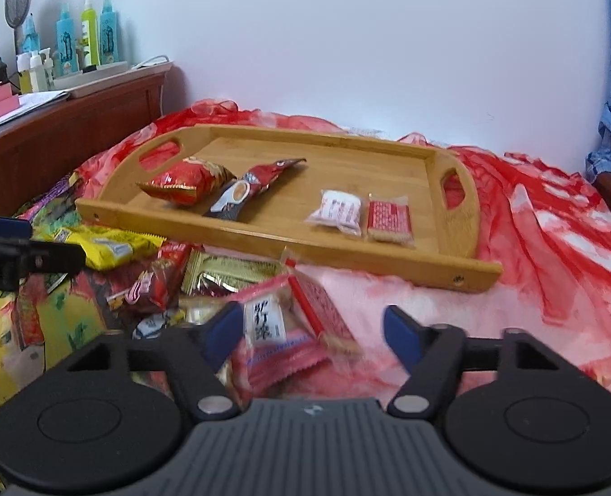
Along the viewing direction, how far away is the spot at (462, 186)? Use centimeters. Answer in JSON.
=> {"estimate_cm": 29.6}
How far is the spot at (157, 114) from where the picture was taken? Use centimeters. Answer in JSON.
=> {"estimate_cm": 66.4}
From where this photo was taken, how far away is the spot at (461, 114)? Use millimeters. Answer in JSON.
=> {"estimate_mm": 581}
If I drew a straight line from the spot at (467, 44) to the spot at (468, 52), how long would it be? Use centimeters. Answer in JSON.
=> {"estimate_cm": 1.7}
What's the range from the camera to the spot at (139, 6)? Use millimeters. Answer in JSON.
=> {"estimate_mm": 615}
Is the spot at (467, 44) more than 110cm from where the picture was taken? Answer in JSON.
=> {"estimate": false}
